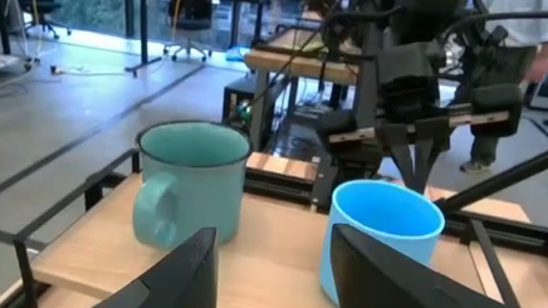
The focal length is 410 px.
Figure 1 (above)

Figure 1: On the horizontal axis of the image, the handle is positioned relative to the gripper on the left.
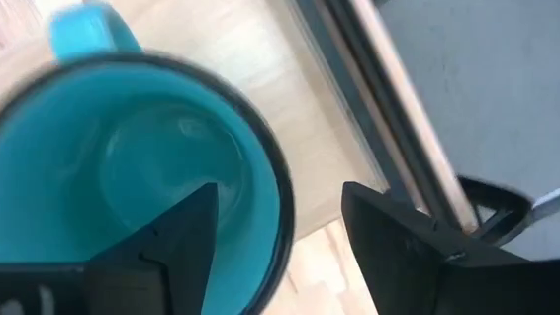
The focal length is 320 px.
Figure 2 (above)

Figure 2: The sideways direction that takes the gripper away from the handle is right.
